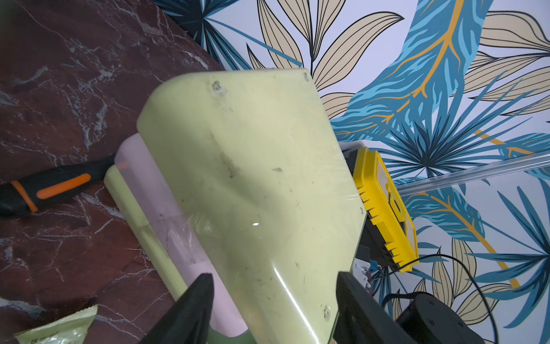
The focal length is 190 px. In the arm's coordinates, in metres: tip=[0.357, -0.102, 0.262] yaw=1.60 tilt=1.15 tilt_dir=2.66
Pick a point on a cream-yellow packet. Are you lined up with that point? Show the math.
Cream-yellow packet: at (67, 330)
Going straight down, the gripper lands at: (228, 278)
Gap right in the image ≈ -0.044 m
Gap up in the image ≈ -0.045 m
Image right, in the arm's axes = (cos(yaw), sin(yaw)) = (cos(1.60), sin(1.60)) = (-0.029, 1.000)
Image up, in the arm's axes = (-sin(yaw), cos(yaw)) = (-1.000, -0.029)
Move = gap right * image right + gap up * image up = -0.044 * (-0.029, 1.000) + (-0.045) * (-1.000, -0.029) = (0.046, -0.043) m
Target = tip + move = (0.357, -0.102) + (0.046, -0.043) = (0.403, -0.145) m
Length of the move = sqrt(0.046^2 + (-0.043)^2) = 0.063 m
Lined up (within 0.02 m)? 0.063 >= 0.02, so no
